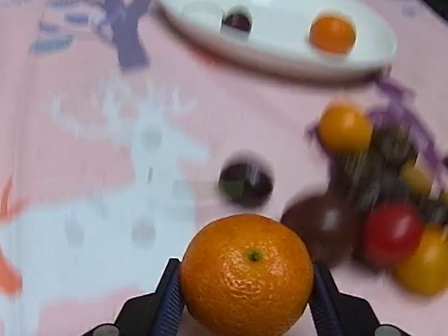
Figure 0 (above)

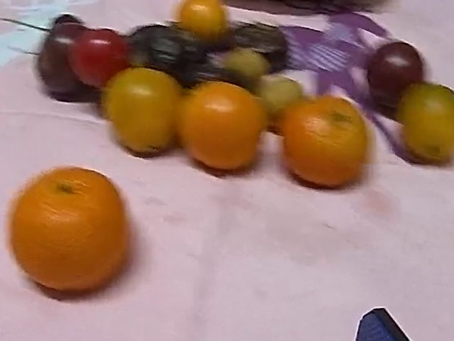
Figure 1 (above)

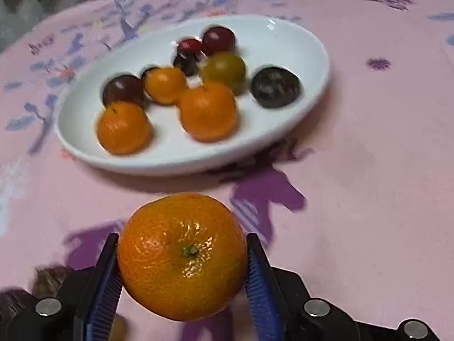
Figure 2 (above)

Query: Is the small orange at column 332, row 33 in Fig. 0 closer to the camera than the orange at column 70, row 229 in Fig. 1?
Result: No.
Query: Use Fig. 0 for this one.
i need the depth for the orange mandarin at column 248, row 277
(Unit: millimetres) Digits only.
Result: 99
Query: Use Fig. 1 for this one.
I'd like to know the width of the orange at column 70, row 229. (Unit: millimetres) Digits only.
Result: 43
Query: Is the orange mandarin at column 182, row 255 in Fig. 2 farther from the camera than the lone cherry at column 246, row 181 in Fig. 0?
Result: No.
